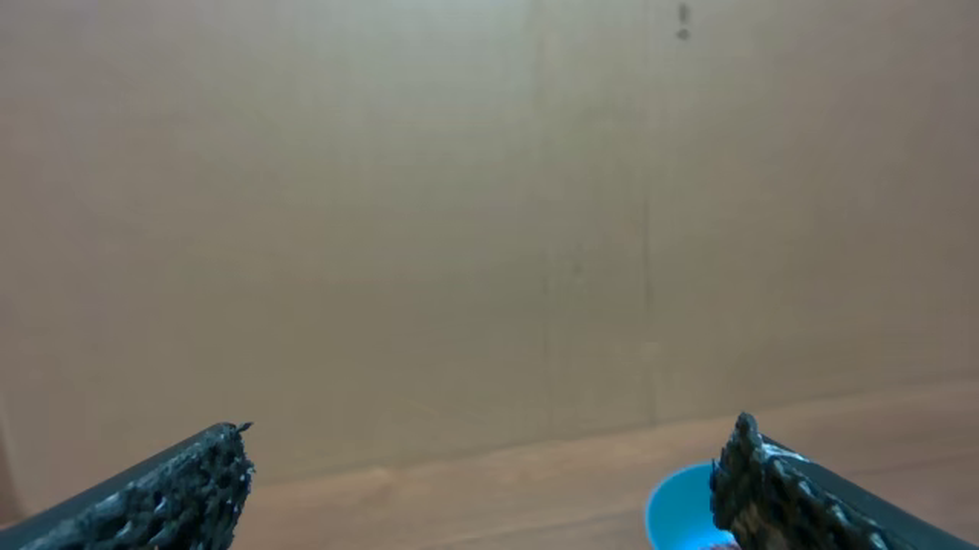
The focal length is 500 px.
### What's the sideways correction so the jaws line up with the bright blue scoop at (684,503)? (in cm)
16.3 cm to the right, roughly.

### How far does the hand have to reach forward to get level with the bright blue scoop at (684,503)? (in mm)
220 mm in the pointing direction.

